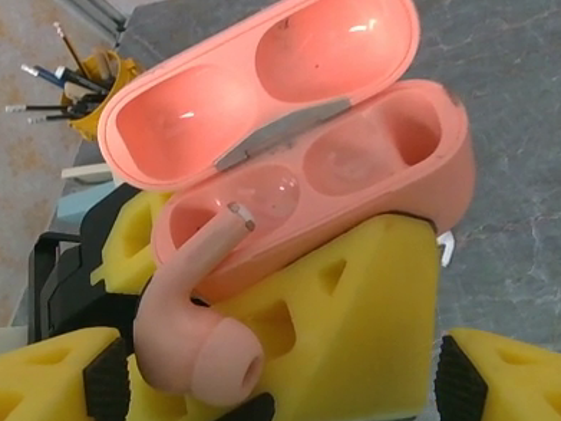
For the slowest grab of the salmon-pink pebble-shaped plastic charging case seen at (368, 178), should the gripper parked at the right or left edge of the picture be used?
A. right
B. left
B
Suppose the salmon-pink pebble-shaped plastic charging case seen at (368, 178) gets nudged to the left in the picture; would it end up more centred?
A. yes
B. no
A
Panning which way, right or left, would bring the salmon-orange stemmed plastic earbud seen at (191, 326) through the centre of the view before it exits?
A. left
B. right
A
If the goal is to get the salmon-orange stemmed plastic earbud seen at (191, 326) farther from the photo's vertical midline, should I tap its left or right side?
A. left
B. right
B
